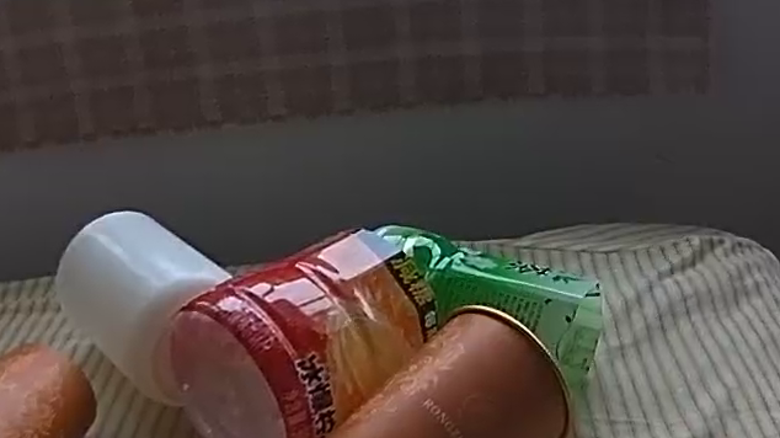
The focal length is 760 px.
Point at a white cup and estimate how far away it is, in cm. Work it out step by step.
Pixel: (124, 277)
Endpoints: (103, 352), (181, 239)
Apparent size = sqrt((181 - 103)^2 + (352 - 239)^2) = 137 px
Physical size ≈ 6.6 cm
Depth = focal length * physical size / apparent size = 760 * 6.6 / 137 = 36.6 cm
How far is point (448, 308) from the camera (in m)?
0.327
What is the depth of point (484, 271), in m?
0.329
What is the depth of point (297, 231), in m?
0.577
